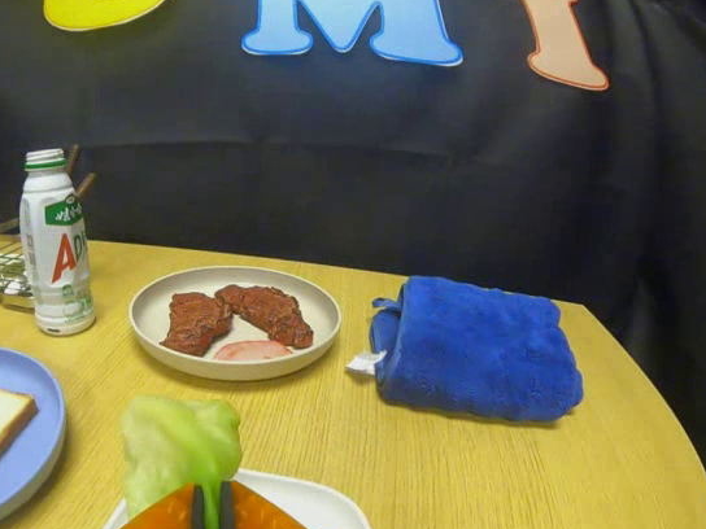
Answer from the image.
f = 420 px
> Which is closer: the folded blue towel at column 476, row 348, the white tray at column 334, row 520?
The white tray.
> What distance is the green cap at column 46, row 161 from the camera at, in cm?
Approx. 29.8cm.
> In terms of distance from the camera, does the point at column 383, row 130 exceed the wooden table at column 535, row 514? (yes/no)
Yes.
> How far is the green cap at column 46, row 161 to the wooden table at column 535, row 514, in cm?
Approx. 50.8cm.
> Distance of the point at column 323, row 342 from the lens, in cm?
Approx. 34.9cm.
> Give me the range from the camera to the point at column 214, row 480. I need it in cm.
Approx. 12.3cm.
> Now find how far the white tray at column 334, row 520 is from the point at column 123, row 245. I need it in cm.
Approx. 59.4cm.
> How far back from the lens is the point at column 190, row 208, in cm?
Approx. 65.3cm.
